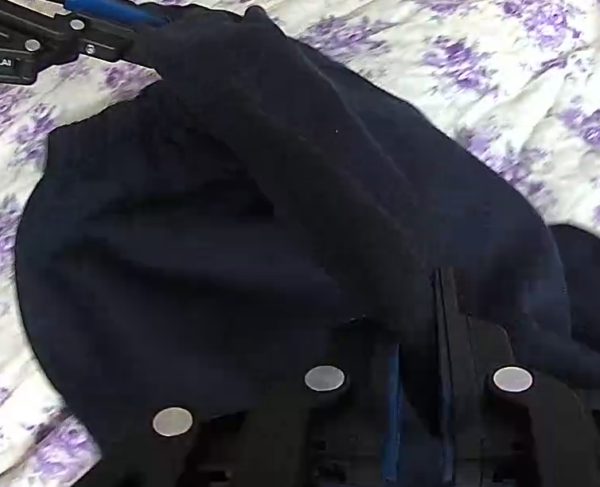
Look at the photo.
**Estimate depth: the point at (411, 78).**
Somewhere near 310mm.

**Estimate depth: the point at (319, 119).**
Somewhere near 142mm.

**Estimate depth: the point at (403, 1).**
Somewhere near 360mm.

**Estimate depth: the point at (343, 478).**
Somewhere near 71mm.

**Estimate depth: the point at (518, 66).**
Somewhere near 309mm.

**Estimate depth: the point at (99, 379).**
Somewhere near 235mm.

